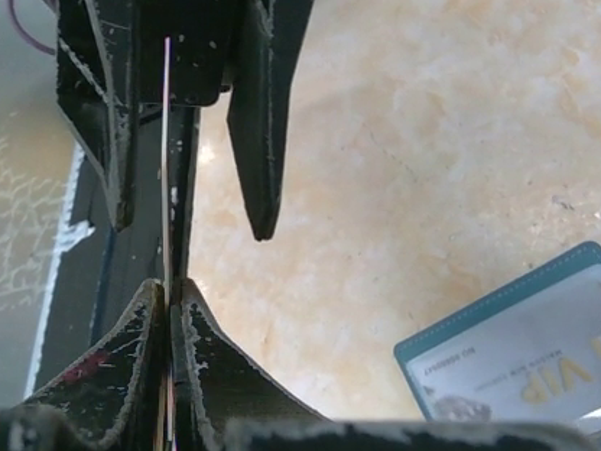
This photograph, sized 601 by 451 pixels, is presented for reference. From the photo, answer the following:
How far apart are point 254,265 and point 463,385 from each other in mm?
151

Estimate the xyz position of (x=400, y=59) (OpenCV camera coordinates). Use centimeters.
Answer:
(6.2, -10.6, 41.3)

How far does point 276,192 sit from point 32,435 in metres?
0.142

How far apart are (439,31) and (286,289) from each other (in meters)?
0.187

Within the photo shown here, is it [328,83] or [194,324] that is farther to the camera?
[328,83]

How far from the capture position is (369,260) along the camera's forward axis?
361 millimetres

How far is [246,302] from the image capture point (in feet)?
1.282

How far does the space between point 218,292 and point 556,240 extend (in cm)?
19.6

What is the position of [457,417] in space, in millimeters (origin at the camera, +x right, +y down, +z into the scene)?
(67, 84, 292)

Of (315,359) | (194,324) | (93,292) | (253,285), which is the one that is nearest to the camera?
(194,324)

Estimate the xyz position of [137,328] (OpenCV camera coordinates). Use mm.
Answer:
(-28, 18, 106)

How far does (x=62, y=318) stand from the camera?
1.511 feet

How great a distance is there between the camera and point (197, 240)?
0.435 metres

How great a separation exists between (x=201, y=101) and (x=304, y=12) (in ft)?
0.208

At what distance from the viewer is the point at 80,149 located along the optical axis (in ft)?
1.793

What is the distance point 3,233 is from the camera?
552mm

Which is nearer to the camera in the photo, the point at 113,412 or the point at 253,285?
the point at 113,412

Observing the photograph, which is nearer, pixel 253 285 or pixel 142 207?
pixel 253 285

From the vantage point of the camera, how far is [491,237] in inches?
13.12

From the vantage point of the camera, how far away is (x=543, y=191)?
331 mm

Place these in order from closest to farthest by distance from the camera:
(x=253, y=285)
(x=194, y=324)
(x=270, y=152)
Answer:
(x=194, y=324) < (x=270, y=152) < (x=253, y=285)

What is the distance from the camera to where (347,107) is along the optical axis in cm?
41.7

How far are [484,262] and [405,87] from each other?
0.129 meters
